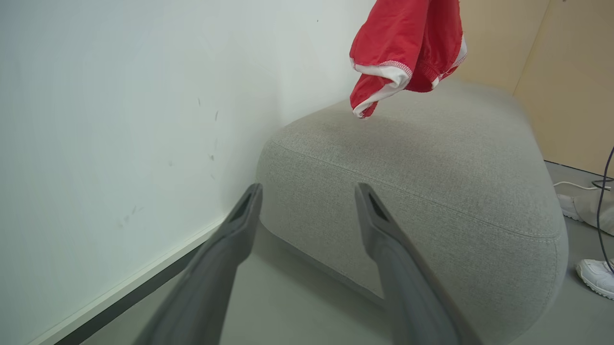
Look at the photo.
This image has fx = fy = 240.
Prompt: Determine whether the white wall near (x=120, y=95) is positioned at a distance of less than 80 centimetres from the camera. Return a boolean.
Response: true

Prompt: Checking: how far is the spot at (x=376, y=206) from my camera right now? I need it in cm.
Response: 10.9

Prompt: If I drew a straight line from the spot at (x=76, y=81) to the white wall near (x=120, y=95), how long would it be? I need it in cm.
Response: 5.6

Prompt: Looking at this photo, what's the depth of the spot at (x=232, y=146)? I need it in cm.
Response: 57.9

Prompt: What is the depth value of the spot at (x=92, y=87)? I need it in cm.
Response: 32.4

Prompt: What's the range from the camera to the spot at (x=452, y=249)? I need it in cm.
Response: 33.1

